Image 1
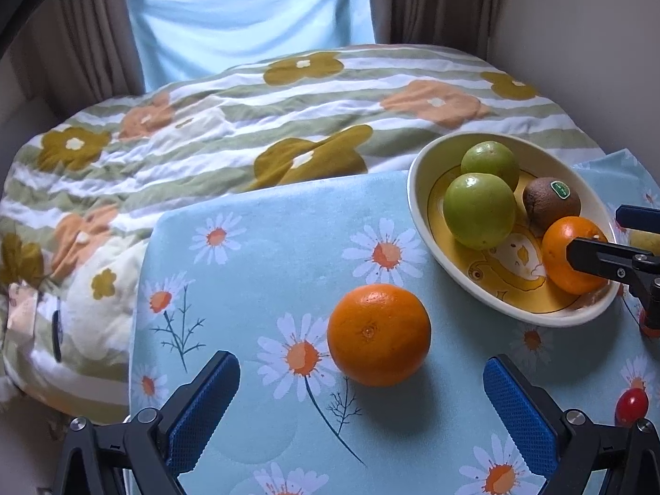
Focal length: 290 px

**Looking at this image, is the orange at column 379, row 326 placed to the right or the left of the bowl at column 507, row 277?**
Left.

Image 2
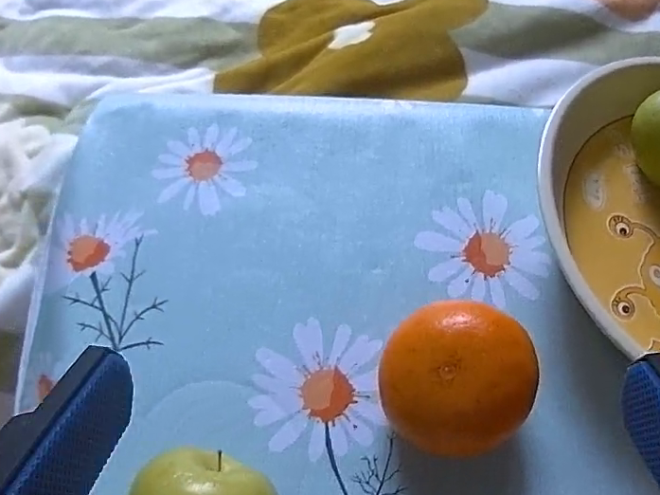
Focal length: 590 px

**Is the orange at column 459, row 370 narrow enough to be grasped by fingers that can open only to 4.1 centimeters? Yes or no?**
No.

